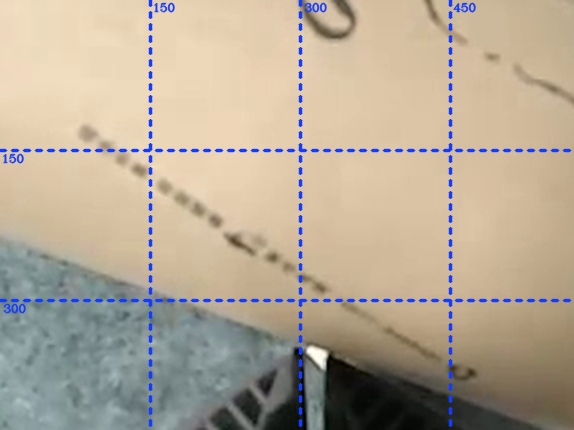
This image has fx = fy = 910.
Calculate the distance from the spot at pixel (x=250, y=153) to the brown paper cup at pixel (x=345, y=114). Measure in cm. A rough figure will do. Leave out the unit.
1
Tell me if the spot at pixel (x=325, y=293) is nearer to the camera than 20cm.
yes
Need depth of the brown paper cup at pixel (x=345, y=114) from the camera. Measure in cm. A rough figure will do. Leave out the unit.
10
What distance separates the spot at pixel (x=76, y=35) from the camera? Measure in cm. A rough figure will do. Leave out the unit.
10
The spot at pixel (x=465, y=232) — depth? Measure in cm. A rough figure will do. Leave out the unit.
10
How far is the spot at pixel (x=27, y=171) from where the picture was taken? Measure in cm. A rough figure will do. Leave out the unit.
11
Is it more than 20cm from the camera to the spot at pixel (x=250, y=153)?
no
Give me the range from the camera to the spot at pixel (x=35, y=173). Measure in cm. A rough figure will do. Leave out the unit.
11
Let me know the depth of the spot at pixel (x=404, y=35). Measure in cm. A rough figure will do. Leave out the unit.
10
